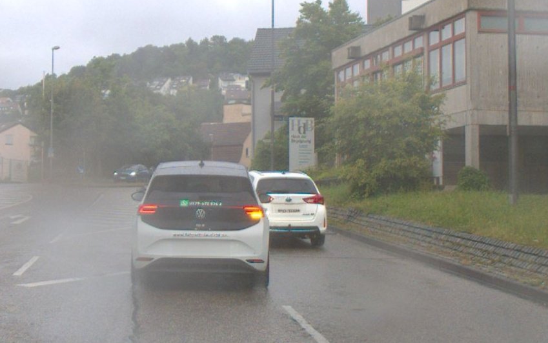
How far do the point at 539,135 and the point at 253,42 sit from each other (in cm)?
3464

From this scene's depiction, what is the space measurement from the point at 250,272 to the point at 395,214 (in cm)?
1126

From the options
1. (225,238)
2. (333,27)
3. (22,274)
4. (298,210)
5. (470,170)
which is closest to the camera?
(225,238)

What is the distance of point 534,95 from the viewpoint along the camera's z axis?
128 feet

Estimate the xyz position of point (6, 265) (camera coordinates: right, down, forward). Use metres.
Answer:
(-4.04, 1.35, 15.48)

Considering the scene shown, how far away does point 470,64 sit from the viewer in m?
38.4

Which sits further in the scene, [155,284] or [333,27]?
[333,27]

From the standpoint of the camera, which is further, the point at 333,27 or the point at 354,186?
the point at 333,27

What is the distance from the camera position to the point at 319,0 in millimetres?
58487

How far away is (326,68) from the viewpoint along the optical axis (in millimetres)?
55023

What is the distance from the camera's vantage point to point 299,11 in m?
58.3

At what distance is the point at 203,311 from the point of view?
40.4 ft

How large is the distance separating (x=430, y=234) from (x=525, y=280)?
20.3ft

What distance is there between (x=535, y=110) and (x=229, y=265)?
2853 cm

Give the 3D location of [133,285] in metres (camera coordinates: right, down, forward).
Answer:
(-1.69, 1.30, 12.41)

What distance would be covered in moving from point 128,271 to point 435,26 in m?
28.9

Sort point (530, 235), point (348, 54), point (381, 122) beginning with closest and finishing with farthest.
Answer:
point (530, 235), point (381, 122), point (348, 54)

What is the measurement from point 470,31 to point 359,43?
11.6m

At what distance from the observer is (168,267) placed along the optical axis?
1229 cm

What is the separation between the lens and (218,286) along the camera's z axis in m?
12.9

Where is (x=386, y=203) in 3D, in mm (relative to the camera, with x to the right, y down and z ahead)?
(2634, 713, 24847)

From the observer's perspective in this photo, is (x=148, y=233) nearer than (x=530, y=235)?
Yes

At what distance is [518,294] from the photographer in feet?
43.2
